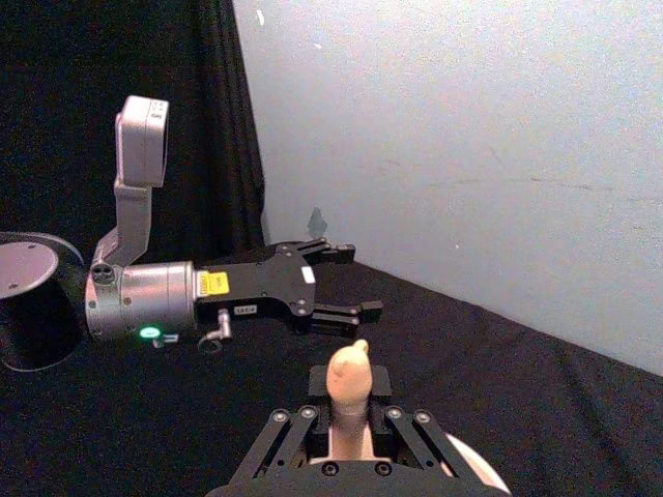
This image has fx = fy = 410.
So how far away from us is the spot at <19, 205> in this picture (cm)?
Maybe 78.3cm.

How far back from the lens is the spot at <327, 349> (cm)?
Roughly 48.3cm.

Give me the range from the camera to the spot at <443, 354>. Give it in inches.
It's roughly 17.9in from the lens.

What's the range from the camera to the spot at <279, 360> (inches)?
It's about 18.3in away.

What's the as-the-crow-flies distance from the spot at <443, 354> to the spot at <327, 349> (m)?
Just about 0.133m.

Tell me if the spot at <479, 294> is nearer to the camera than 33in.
yep

